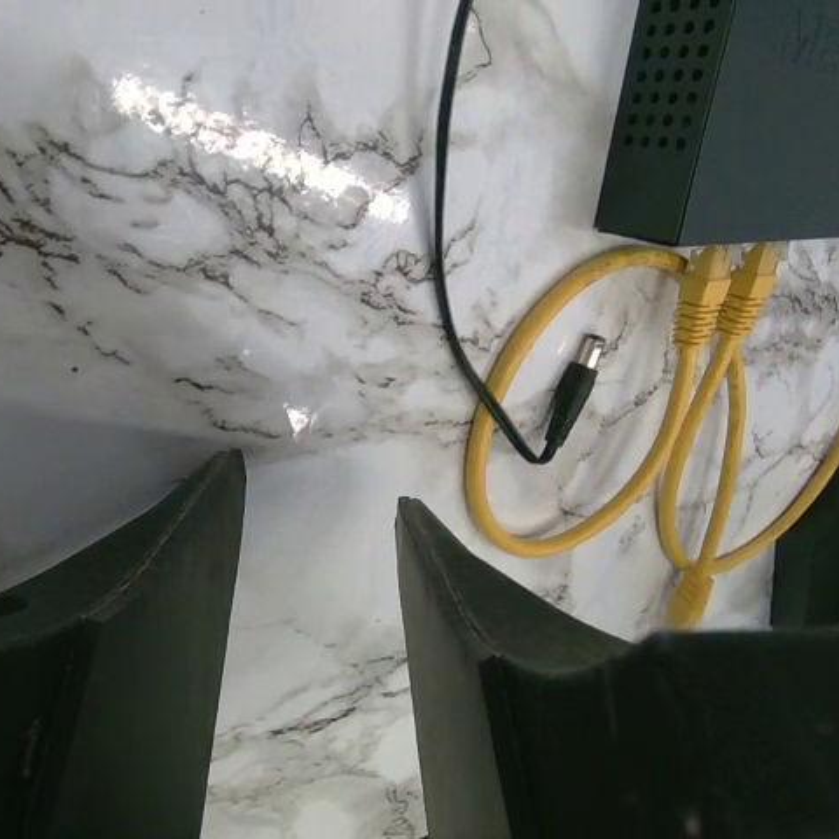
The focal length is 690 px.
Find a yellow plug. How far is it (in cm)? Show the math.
Pixel: (707, 284)
Opposite edges: (680, 293), (724, 299)
Size in pixels = √((724 - 680)² + (299 - 293)²) = 44 px
True size ≈ 1.4 cm
Distance = focal length · true size / size in pixels = 690 · 1.4 / 44 = 22.0 cm
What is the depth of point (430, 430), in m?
0.18
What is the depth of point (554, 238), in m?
0.18
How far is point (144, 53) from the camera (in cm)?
11.2
